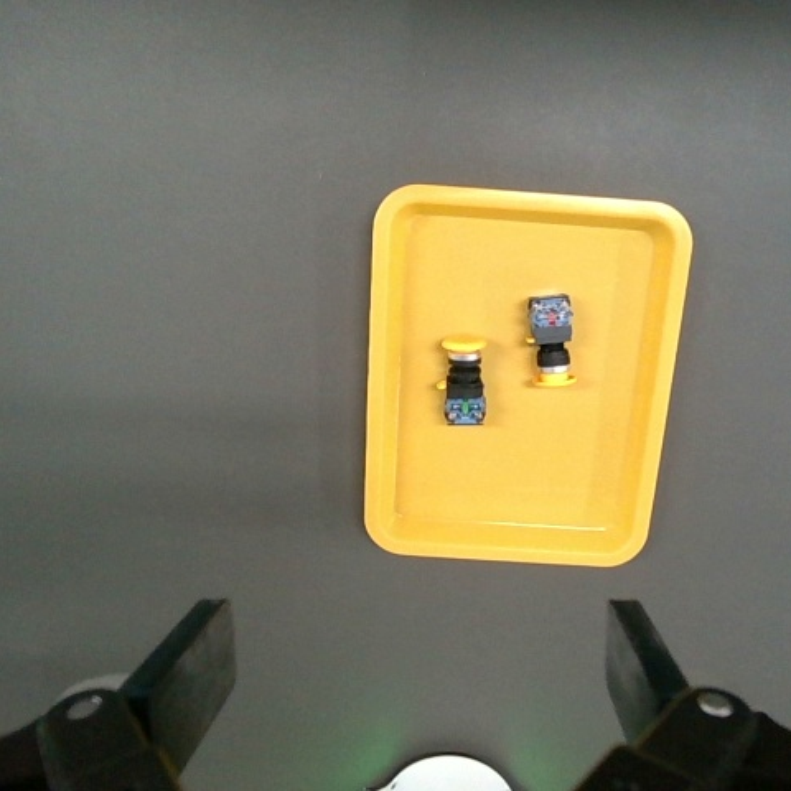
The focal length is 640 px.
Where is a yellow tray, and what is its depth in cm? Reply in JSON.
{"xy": [549, 482], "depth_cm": 61.0}
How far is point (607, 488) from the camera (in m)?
0.61
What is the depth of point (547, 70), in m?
0.52
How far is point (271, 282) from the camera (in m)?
0.57
